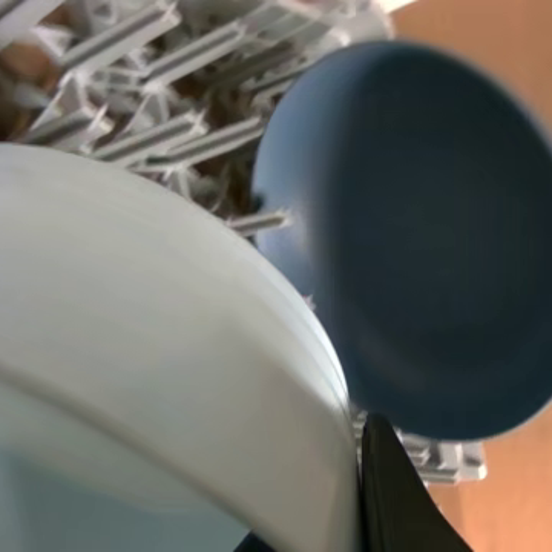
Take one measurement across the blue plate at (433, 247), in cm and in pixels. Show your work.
Actual size ≈ 18.9 cm
Opposite edges: (321, 62), (538, 410)
Size in pixels = sqrt((538 - 321)^2 + (410 - 62)^2) = 410 px
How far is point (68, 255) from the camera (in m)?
0.065
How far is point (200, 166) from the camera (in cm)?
34.6
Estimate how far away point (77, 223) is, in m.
0.070
